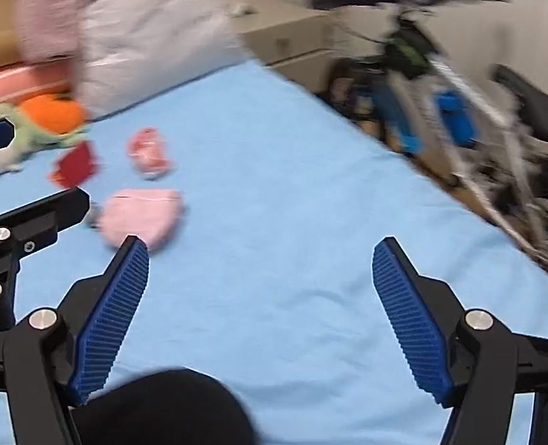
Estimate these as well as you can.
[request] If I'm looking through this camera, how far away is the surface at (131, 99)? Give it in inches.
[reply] About 34.8 in.
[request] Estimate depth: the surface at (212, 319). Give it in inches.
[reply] About 19.8 in.
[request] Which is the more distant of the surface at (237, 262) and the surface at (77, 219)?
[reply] The surface at (237, 262).
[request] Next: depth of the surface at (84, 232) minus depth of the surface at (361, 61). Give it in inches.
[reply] About -15.4 in.
